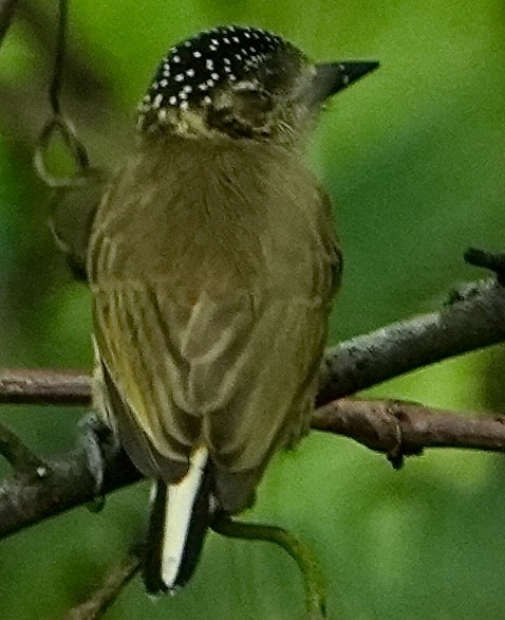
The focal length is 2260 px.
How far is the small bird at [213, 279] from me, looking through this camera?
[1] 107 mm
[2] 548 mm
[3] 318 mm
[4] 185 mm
3

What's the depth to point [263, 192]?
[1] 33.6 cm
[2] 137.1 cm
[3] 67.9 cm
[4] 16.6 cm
1

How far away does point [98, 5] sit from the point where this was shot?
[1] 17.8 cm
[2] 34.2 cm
2

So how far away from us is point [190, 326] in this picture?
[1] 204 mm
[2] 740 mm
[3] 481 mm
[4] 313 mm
4

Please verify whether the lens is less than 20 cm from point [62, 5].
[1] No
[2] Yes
1

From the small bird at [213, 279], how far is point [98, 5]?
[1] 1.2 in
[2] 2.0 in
2

